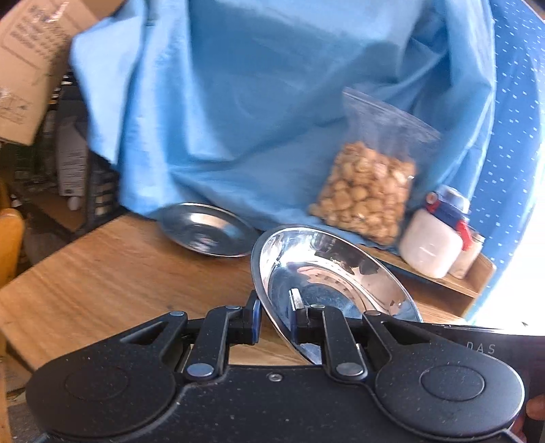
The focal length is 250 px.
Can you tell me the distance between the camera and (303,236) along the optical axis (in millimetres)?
199

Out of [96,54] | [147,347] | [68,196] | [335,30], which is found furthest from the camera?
[68,196]

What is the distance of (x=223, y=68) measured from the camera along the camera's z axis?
0.335 meters

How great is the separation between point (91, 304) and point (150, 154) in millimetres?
224

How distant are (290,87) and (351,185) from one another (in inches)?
7.39

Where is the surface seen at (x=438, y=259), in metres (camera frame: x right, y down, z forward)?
(0.280, 0.040, 0.372)

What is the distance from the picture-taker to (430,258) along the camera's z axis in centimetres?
37.8

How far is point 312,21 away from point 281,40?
54 mm

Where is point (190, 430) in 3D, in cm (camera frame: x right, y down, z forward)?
(-1.8, 4.0, 3.9)

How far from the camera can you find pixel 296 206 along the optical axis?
1.467 feet

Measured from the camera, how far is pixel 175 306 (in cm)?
24.6

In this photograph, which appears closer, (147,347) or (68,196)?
(147,347)

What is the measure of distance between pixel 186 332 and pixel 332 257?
147mm

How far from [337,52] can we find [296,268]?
1.073 feet

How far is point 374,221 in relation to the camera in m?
0.402

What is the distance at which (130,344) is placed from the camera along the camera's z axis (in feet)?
0.214

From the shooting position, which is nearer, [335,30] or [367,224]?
[335,30]

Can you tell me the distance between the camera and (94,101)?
19.8 cm

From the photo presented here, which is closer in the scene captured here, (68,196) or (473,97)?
(473,97)

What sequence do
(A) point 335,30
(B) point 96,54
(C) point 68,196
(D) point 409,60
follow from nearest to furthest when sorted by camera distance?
(B) point 96,54 → (A) point 335,30 → (D) point 409,60 → (C) point 68,196

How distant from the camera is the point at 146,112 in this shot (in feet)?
0.939

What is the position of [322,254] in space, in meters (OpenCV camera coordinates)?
(0.038, 0.015, 0.204)

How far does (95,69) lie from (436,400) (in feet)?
1.167
